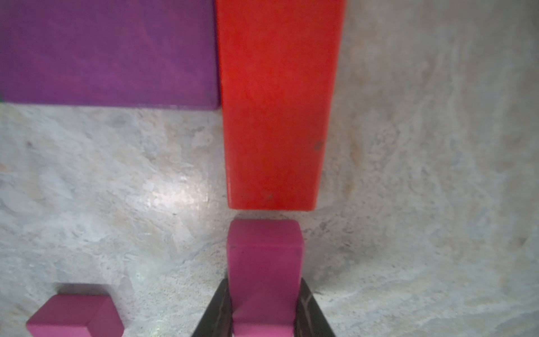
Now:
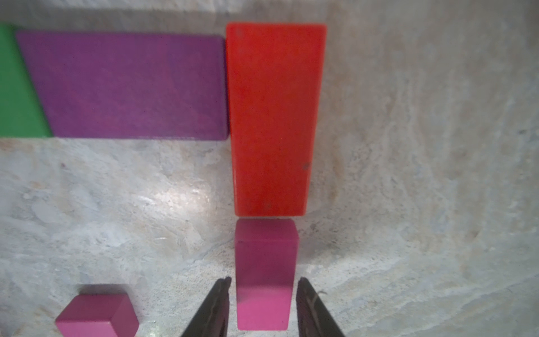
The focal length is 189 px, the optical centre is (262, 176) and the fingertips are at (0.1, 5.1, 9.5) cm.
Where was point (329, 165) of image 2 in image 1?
[345, 150]
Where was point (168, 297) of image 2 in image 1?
[155, 301]
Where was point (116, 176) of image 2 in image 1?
[91, 158]
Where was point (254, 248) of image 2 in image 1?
[250, 253]
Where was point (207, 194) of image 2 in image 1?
[198, 183]
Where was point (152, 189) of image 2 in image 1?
[133, 175]
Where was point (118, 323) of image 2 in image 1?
[97, 328]
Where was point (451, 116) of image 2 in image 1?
[506, 88]
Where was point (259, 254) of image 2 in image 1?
[256, 257]
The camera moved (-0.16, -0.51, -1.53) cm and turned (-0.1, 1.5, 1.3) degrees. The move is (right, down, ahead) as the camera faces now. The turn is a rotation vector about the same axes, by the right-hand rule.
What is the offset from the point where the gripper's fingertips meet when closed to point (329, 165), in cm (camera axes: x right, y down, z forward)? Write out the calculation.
In image 1: (345, 150)
Lens distortion: small
Without the rotation = (345, 150) rotated by (0.1, -1.5, -1.3) degrees = (339, 148)
Parallax in y = 148 - 165 = -17 px
Pixels from centre = 148 - 176 = -28 px
Depth = (focal length · move down - pixels from centre · move ahead) / parallax = (189 · (-0.51) - (-28) · (-1.53)) / (-17) = (-96.39 - 42.84) / (-17) = -139.23 / (-17) = 8.2 cm
Right of the camera = (x - centre x) · depth / focal length = (329 - 262) · 8.2 / 189 = 2.9 cm
Down from the camera = (y - centre y) · depth / focal length = (165 - 176) · 8.2 / 189 = -0.5 cm
Offset = (right, down, depth) - fingertips = (2.9, -0.5, 8.2) - (0.1, 5.1, 9.5) = (2.8, -5.6, -1.3) cm
Would closing now pinch that exact spot? no
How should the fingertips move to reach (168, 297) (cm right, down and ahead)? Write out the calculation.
In image 1: (155, 301)
Lens distortion: small
Without the rotation = (155, 301) rotated by (0.1, -1.5, -1.3) degrees = (151, 305)
Parallax in x = 151 - 168 = -17 px
Pixels from centre = 151 - 262 = -111 px
Depth = (focal length · move right - pixels from centre · move ahead) / parallax = (189 · (-0.16) - (-111) · (-1.53)) / (-17) = (-30.24 - 169.83) / (-17) = -200.07 / (-17) = 11.8 cm
Right of the camera ≈ -5.9 cm
Down from the camera ≈ 7.0 cm
Offset = (right, down, depth) - fingertips = (-5.9, 7.0, 11.8) - (0.1, 5.1, 9.5) = (-6.0, 1.9, 2.3) cm
Would closing now pinch that exact spot? no
